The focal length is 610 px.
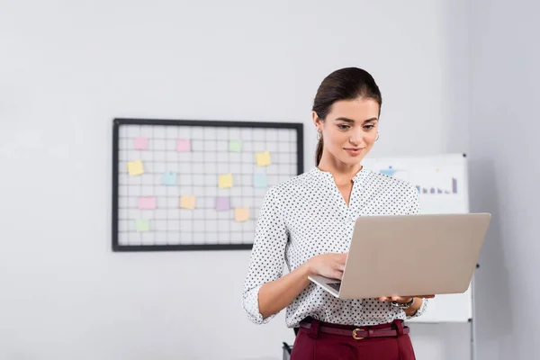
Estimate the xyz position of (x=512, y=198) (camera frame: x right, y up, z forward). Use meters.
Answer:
(1.13, -0.09, 2.84)

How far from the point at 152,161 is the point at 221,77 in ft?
1.77

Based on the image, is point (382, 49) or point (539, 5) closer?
point (539, 5)

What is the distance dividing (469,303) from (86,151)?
1938 mm

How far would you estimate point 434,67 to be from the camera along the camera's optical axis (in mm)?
3270

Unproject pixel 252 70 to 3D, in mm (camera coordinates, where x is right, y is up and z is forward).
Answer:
(-89, 552, 3080)

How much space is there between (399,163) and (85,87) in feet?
5.08

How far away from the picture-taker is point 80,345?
2861 millimetres

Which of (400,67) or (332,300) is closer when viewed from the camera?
(332,300)

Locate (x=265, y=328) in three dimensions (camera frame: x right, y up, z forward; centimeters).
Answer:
(-2, -74, 304)

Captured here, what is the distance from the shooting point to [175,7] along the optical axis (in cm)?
301

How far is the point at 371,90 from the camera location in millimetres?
1382

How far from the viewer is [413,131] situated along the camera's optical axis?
3.23m

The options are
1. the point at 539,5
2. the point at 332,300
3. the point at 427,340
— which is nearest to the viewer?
the point at 332,300

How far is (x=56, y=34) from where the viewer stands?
289cm

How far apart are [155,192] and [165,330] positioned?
67 cm

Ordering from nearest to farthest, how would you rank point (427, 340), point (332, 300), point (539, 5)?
1. point (332, 300)
2. point (539, 5)
3. point (427, 340)

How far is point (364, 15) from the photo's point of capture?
3.21m

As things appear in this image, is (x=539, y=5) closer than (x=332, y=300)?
No

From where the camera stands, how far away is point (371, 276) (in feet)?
3.81

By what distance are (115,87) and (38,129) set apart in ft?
1.33

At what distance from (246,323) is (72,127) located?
1.27 meters

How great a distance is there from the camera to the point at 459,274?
48.4 inches
